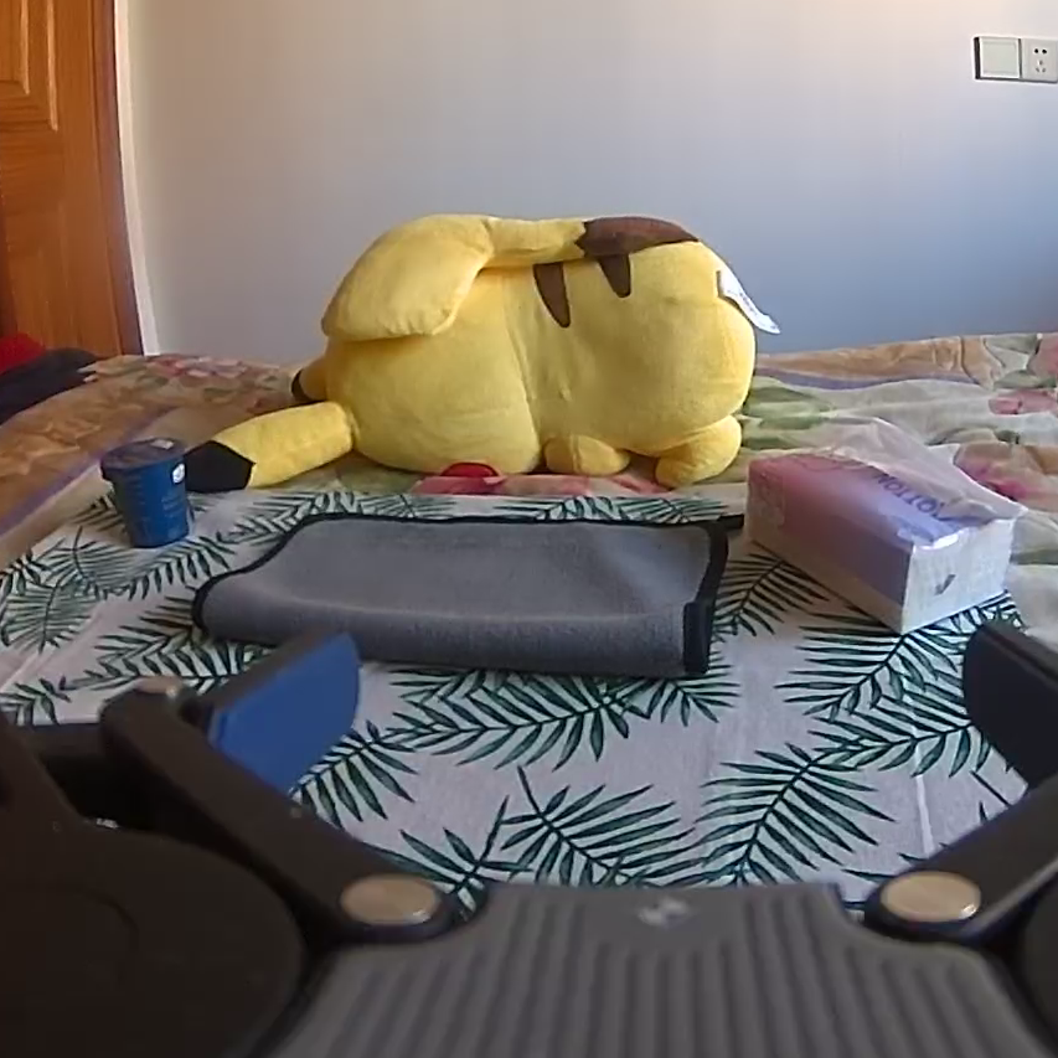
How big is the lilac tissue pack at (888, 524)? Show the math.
True size ≈ 16.4 cm
Edge pixels: (775, 455), (1000, 592)
Apparent size = √((1000 − 775)² + (592 − 455)²) = 263 px
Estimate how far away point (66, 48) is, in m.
1.546
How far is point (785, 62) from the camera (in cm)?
163.8
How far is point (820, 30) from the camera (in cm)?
161.1
